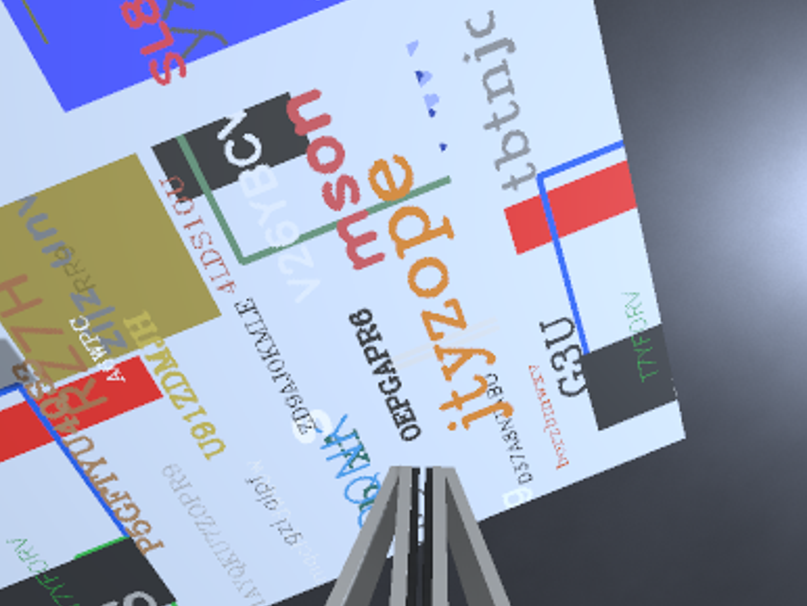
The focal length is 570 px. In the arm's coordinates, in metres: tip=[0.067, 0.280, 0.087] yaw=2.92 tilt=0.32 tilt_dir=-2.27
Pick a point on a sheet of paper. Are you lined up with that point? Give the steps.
Sheet of paper: pixel (159, 260)
Where the gripper would land: (388, 359)
Gap right in the image ≈ -0.060 m
Gap up in the image ≈ 0.029 m
Image right, in the arm's axes = (cos(yaw), sin(yaw)) = (cos(2.92), sin(2.92)) = (-0.976, 0.220)
Image up, in the arm's axes = (-sin(yaw), cos(yaw)) = (-0.220, -0.976)
Move = gap right · image right + gap up · image up = -0.060 · (-0.976, 0.220) + 0.029 · (-0.220, -0.976) = (0.052, -0.042) m
New position = tip + move = (0.067, 0.280) + (0.052, -0.042) = (0.119, 0.238) m
Length of the move = √(0.052² + (-0.042)²) = 0.067 m
Lined up (within 0.02 m)? 0.067 ≥ 0.02, so no
